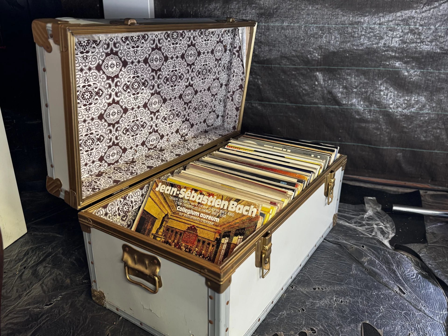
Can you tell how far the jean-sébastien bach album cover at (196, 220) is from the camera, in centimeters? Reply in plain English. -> Looking through the camera, the jean-sébastien bach album cover at (196, 220) is about 145.7 cm away.
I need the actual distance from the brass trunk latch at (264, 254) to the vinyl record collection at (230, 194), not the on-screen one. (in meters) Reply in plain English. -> distance from the brass trunk latch at (264, 254) to the vinyl record collection at (230, 194) is roughly 0.220 m
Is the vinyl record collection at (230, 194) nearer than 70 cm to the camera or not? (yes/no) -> No
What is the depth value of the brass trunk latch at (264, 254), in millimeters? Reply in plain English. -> Measured from the camera, the brass trunk latch at (264, 254) is 1372 mm away.
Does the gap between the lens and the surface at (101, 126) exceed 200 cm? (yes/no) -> No
